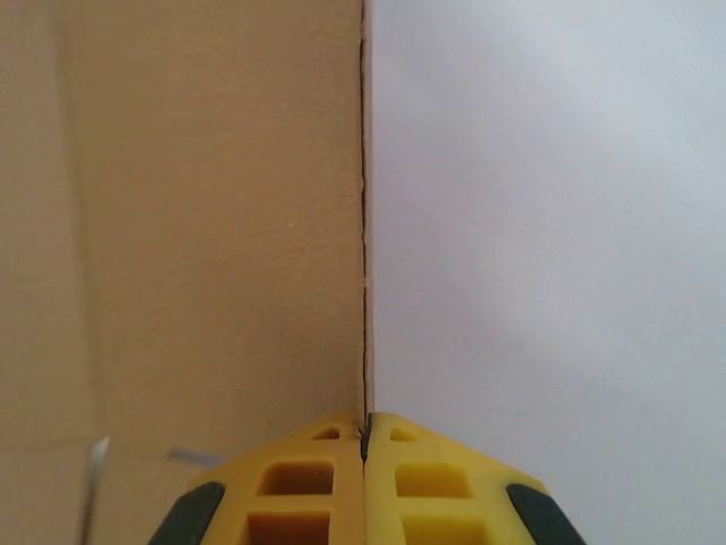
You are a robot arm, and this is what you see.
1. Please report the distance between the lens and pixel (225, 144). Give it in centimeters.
Pixel (225, 144) lies at roughly 13.4 cm from the camera.
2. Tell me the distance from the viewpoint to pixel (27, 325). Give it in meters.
From the viewpoint of this photo, pixel (27, 325) is 0.141 m away.
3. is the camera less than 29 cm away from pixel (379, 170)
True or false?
True.
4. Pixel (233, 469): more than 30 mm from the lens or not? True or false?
True.
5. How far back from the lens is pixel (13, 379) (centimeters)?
The camera is separated from pixel (13, 379) by 14.0 cm.
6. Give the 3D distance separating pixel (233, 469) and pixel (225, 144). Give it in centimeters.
A string stretched from pixel (233, 469) to pixel (225, 144) would measure 9.8 cm.
